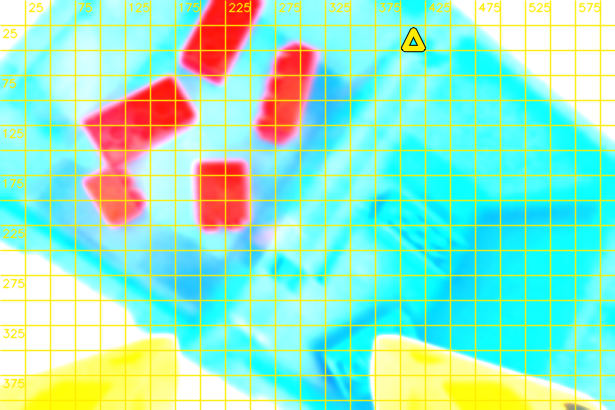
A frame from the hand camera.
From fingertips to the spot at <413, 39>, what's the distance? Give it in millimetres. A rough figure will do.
186 mm.
